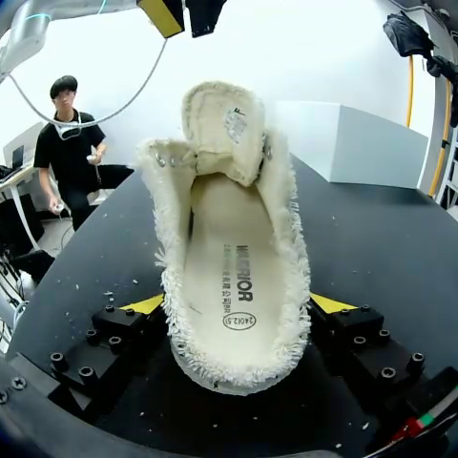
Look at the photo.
What gripper opening do I need for the shoe?
[a] 13.8 cm [b] 7.2 cm [c] 26.3 cm [d] 50.3 cm
b
At what distance from the camera does the insole appear?
[a] 18.2 cm [b] 28.7 cm [c] 7.4 cm [d] 11.6 cm
d
what is distance between the insole at <233, 286> and the shoe at <233, 260>
[a] 2.1 cm [b] 1.0 cm
a
depth from camera for the shoe
[a] 13.1 cm [b] 24.4 cm [c] 84.0 cm [d] 45.3 cm
a
